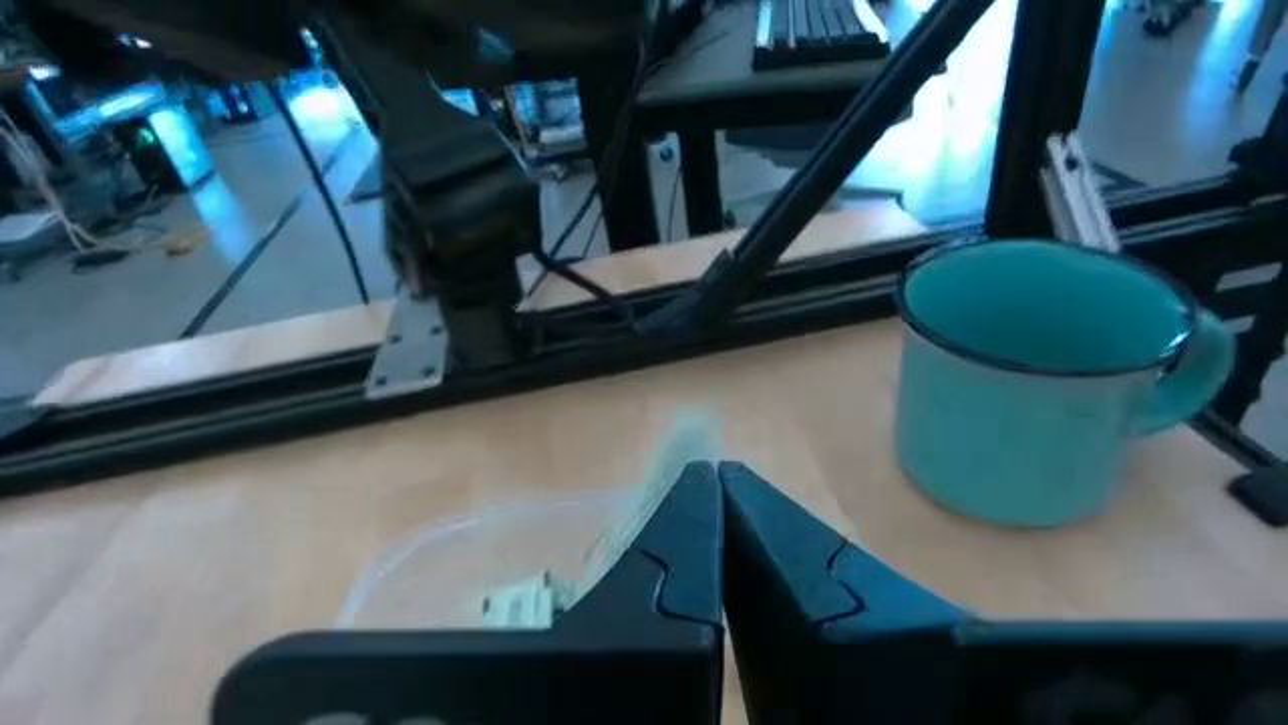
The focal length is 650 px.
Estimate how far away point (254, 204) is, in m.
3.401
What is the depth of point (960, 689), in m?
0.037
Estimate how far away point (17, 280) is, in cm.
302.5
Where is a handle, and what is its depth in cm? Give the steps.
Location: (1190, 379)
Edges: (1161, 430), (1224, 327)
Apparent span = sqrt((1224 - 1161)^2 + (430 - 327)^2) = 121 px
Real span: about 5.2 cm
Depth = focal length * real span / apparent span = 650 * 5.2 / 121 = 27.9 cm
